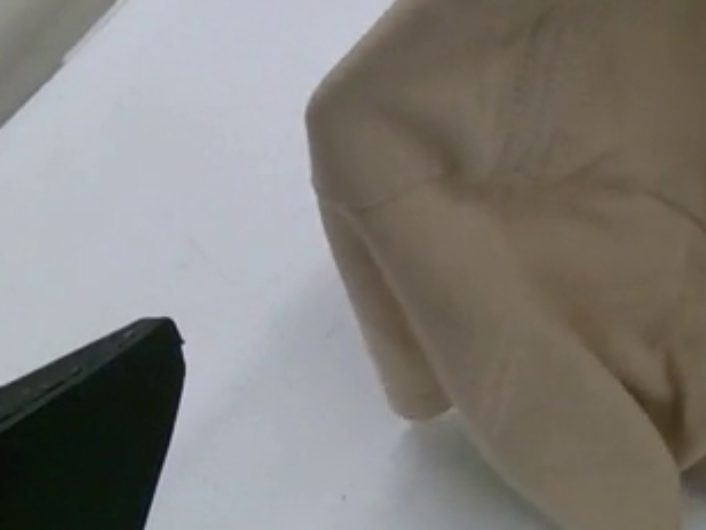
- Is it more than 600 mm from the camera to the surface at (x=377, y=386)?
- no
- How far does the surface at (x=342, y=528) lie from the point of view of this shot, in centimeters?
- around 39 cm
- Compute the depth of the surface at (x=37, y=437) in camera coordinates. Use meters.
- around 0.11 m
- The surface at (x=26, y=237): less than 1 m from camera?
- yes
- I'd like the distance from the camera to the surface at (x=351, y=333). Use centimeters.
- around 43 cm
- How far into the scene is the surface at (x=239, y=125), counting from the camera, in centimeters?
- around 50 cm
